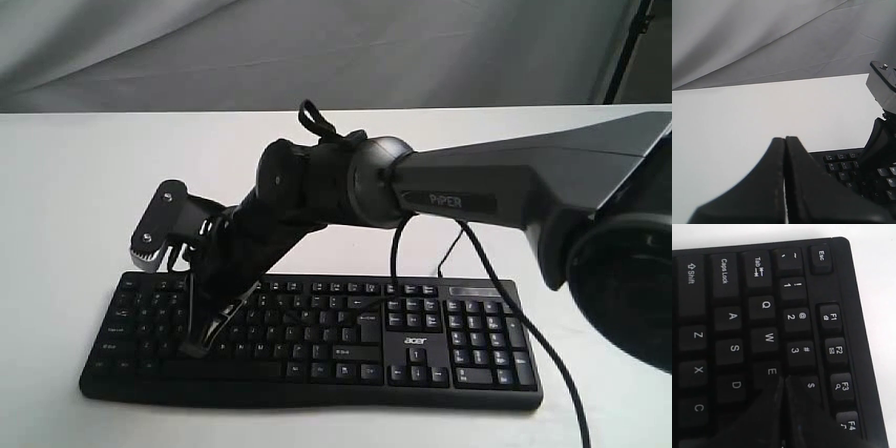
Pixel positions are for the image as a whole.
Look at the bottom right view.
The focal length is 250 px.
How far forward until the jaws are level with the keyboard at x=732, y=315 in mm? Leave out the unit.
34

Is the keyboard at x=732, y=315 rightward of where the gripper currently is? (Y/N)
N.

Tell me whether the keyboard at x=732, y=315 is above or below the gripper axis in the wrist view, and how far. (Unit: mm)
36 up

